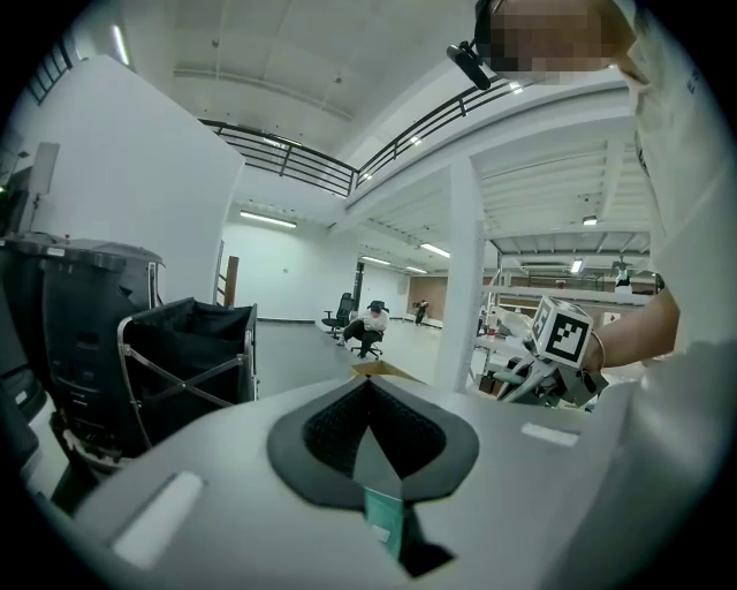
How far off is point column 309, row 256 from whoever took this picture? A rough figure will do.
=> Approx. 13 feet
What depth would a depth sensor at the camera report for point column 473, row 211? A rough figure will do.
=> Approx. 4 feet
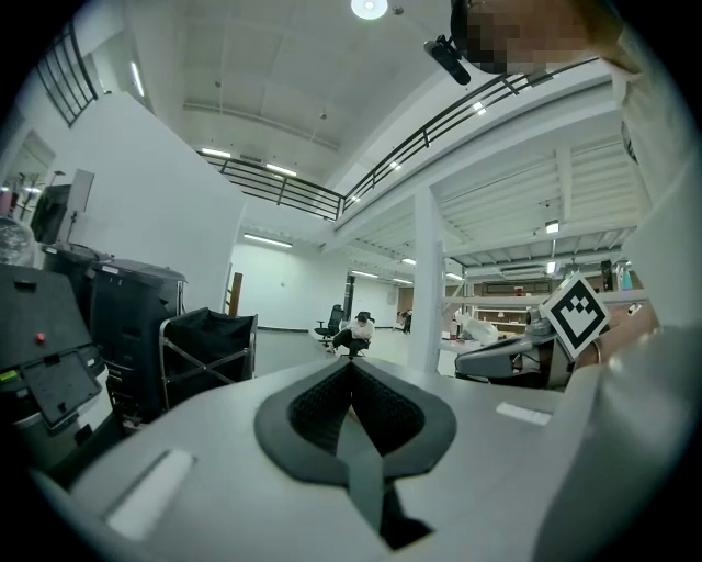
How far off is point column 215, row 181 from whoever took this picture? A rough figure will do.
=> Approx. 4 feet
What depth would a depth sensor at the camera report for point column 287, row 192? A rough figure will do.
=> Approx. 11 feet
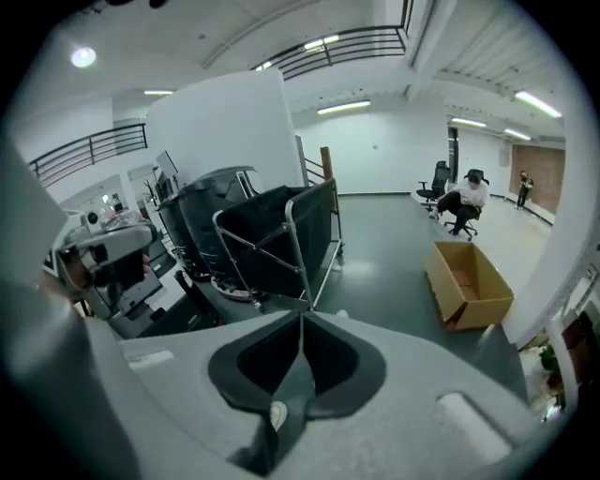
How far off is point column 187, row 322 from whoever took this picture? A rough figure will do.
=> Approx. 2 feet
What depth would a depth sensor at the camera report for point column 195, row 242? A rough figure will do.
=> Approx. 3 feet
